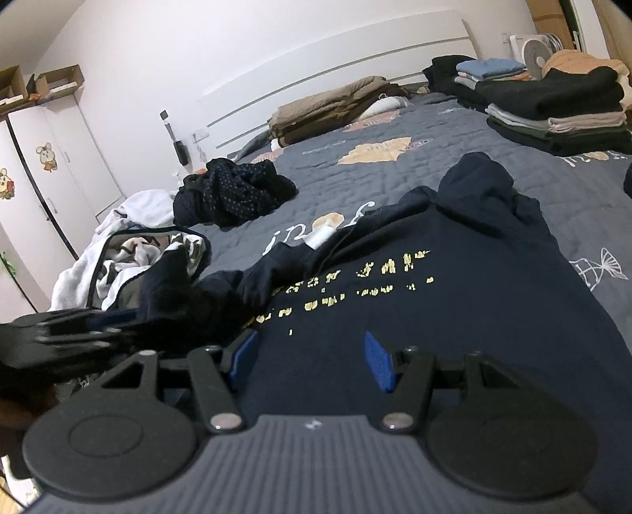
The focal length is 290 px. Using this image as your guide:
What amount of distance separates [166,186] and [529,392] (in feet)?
7.698

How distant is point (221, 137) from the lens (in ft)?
5.492

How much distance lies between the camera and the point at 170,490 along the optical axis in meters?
0.032

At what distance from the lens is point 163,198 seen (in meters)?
1.162

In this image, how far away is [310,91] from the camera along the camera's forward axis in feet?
4.732

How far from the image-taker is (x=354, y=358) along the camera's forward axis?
0.805 ft

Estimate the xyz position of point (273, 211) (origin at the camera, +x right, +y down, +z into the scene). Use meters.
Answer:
(-0.089, -0.121, 0.648)

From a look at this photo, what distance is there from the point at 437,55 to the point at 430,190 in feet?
4.588

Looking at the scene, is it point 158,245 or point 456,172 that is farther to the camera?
point 158,245

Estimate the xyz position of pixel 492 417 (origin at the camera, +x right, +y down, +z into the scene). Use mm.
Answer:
(38, 32, 48)

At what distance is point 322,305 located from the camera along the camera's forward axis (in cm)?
32.0

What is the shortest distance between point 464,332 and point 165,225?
112.9 cm

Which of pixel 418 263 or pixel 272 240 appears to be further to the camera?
pixel 272 240

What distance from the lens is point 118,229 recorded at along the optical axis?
1036 millimetres

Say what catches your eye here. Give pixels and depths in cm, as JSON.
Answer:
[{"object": "white headboard", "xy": [336, 79], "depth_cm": 138.4}, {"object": "crumpled dotted dark garment", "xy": [237, 194], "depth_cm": 63.7}, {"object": "sleeve", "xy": [221, 293], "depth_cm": 30.6}, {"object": "crumpled hood", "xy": [478, 178], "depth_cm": 29.2}, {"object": "grey-blue quilted bedspread", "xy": [395, 174], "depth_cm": 55.7}, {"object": "white black-trimmed garment", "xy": [130, 245], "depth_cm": 51.8}]

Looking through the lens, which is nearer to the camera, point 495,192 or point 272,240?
point 495,192

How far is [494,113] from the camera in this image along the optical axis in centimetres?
54.7

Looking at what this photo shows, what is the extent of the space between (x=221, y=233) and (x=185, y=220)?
232 millimetres
